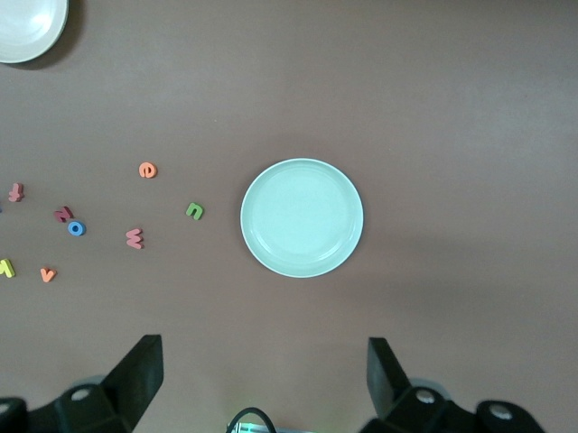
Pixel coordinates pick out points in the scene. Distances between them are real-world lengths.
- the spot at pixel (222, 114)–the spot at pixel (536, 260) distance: 581mm.
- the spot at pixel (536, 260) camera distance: 594mm.
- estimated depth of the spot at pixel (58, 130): 565mm.
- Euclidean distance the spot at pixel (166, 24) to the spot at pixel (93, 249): 392mm.
